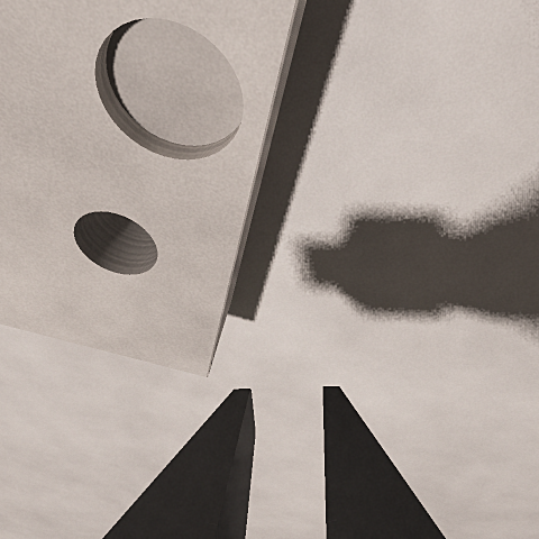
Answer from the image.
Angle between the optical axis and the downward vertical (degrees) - 46°
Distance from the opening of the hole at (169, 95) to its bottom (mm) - 7 mm
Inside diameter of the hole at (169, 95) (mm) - 34 mm
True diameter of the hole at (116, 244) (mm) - 25 mm
